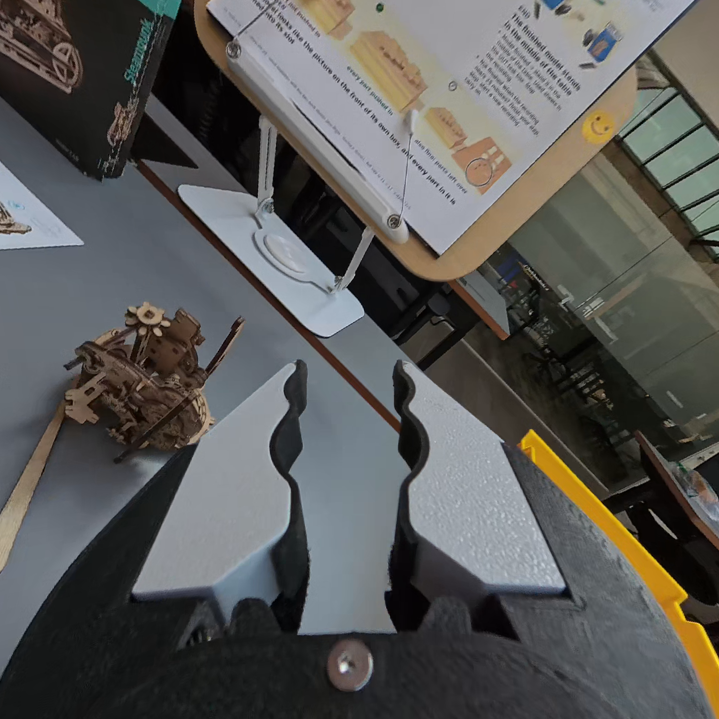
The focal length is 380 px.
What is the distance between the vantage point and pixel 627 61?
1.079ft

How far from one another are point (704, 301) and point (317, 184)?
357.6 centimetres

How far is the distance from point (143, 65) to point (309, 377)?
0.855 feet

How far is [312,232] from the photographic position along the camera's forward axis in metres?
1.38

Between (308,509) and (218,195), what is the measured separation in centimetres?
39.6

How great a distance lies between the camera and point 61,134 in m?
0.33

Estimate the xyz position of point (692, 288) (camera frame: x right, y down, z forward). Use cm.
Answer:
(289.8, -58.9, 345.6)

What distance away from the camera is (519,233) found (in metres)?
3.75

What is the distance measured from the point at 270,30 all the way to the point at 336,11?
56mm

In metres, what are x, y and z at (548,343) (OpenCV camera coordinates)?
(2.345, -0.170, 4.850)

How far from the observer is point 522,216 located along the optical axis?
1.136ft

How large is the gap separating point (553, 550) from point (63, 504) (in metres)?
0.20

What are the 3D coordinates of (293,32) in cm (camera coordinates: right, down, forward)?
(-5.5, -26.9, 35.0)

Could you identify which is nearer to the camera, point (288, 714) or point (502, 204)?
point (288, 714)

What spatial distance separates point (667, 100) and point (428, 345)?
8.544 ft

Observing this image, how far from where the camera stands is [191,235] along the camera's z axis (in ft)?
1.26

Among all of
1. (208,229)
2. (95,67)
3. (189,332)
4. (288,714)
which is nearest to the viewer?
(288,714)

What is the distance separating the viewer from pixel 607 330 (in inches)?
148.07

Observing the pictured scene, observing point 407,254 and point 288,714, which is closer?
point 288,714

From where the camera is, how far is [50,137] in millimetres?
331

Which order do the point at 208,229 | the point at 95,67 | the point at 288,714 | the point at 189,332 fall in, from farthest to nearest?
the point at 208,229 → the point at 95,67 → the point at 189,332 → the point at 288,714

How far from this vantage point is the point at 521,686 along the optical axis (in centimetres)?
4.4

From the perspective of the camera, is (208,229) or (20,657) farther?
(208,229)
